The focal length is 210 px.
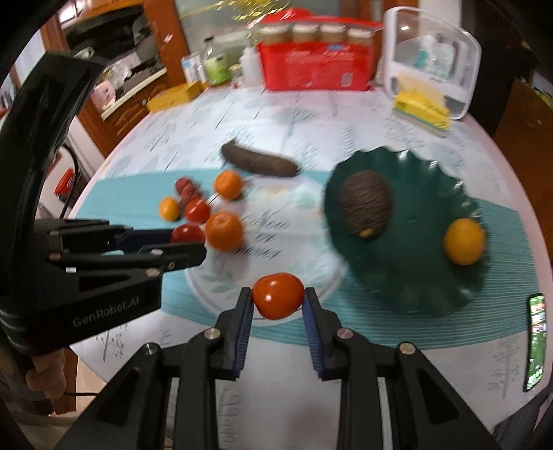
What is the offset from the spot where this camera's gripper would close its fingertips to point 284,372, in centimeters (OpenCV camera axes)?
(0.5, 8.8, 3.7)

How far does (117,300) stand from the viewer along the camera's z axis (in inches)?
2.34

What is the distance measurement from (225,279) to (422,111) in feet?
1.573

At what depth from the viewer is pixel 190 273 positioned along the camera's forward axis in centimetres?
23.0

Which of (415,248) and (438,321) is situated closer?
(438,321)

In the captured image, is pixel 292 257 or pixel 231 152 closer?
pixel 292 257

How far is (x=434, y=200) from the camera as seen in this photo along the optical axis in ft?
0.756

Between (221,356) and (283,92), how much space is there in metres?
0.571

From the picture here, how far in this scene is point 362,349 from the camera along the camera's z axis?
0.208ft

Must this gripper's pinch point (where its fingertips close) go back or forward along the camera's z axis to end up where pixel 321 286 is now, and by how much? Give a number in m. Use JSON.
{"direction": "forward", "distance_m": 0.076}

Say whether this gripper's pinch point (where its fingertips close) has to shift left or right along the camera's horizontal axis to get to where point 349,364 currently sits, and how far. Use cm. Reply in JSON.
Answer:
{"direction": "right", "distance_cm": 2.3}

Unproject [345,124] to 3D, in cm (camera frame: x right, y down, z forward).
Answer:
(13.0, -21.5, 34.6)

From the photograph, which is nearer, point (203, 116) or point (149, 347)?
point (149, 347)

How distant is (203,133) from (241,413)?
0.471m

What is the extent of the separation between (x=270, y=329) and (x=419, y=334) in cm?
15.3

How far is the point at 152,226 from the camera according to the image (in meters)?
0.274

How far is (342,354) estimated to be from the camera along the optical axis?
0.220 feet

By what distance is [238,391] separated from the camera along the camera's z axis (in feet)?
0.525

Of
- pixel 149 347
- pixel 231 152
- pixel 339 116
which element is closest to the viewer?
pixel 149 347

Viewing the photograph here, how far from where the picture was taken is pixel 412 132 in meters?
0.324

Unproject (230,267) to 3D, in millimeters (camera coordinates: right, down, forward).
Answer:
(-51, 33, 228)

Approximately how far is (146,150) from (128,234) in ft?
1.339

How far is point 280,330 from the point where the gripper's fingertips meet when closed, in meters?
0.078

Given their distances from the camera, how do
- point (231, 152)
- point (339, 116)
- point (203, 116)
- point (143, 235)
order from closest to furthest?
1. point (143, 235)
2. point (231, 152)
3. point (339, 116)
4. point (203, 116)

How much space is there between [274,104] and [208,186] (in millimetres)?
275

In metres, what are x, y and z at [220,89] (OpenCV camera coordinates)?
(-0.183, -0.481, 0.542)

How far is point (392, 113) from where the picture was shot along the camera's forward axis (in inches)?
14.24
